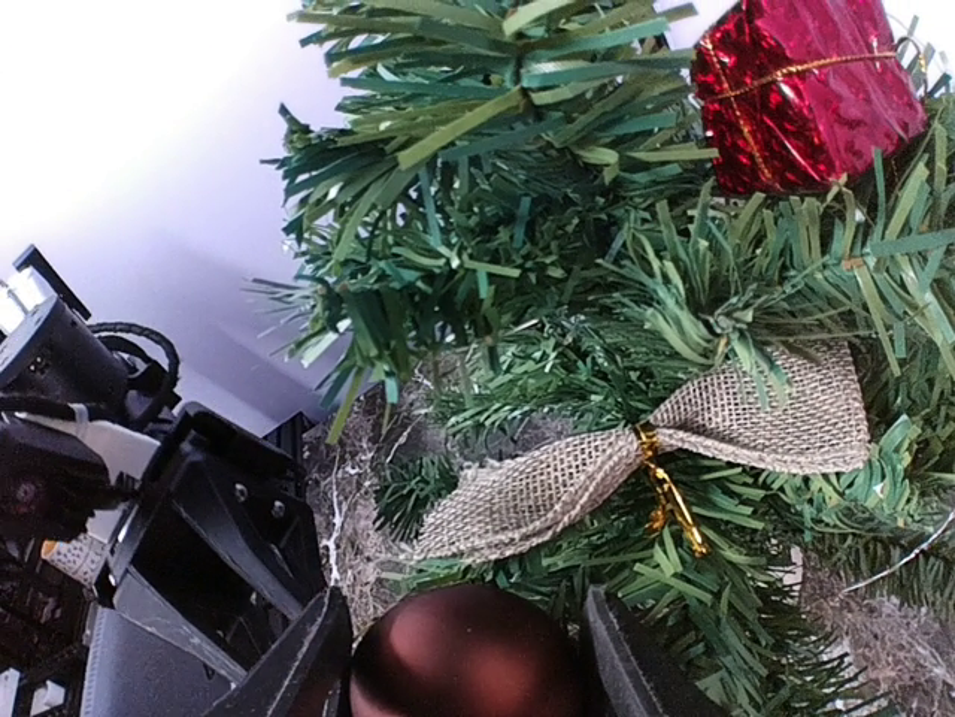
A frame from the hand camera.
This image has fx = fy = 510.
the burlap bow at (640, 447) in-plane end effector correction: 4cm to the right / 2cm up.
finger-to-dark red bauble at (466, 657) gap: 2cm.
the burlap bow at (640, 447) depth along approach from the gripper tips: 3cm.
